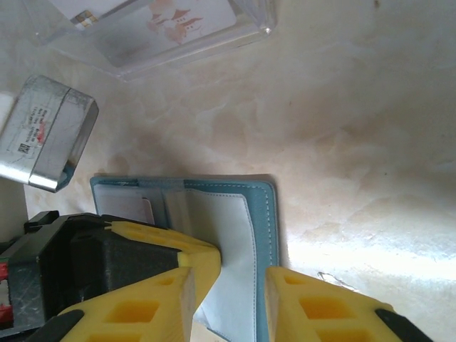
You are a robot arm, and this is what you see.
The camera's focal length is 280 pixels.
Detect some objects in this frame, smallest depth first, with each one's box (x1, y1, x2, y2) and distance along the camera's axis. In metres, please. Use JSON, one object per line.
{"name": "teal leather wallet", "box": [90, 177, 279, 342], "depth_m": 0.156}
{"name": "clear plastic box", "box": [23, 0, 275, 81], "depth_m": 0.165}

